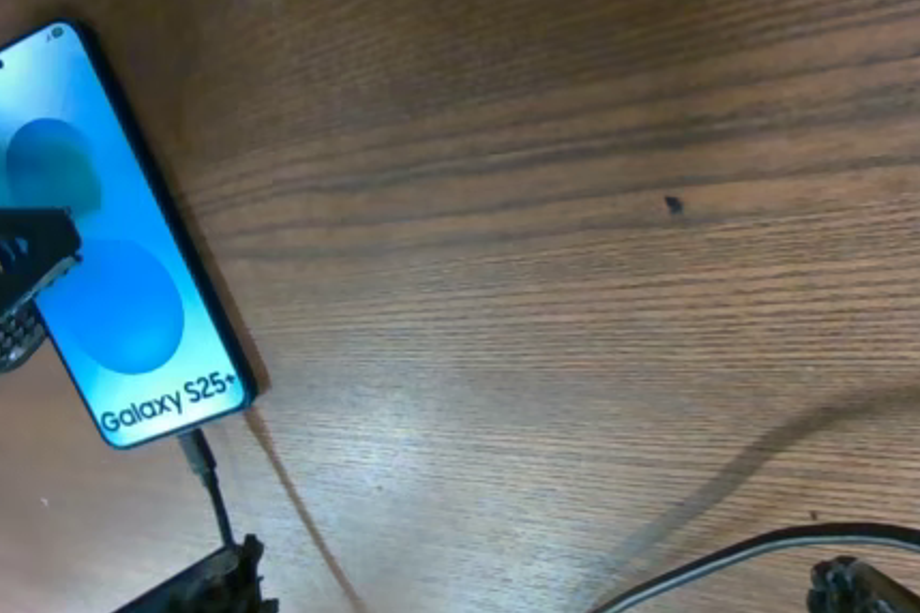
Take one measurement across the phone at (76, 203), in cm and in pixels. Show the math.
Real size ≈ 16.1 cm
Opposite edges: (0, 50), (187, 424)
Apparent size = √((187 - 0)² + (424 - 50)²) = 418 px
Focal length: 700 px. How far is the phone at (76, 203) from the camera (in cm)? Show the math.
Distance from the camera = focal length × real size / apparent size = 700 × 16.1 / 418 = 27.0 cm
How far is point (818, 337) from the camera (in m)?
0.163
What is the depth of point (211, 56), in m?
0.231
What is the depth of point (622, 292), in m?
0.185
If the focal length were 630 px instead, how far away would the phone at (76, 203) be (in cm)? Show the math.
Distance from the camera = focal length × real size / apparent size = 630 × 16.1 / 418 = 24.3 cm
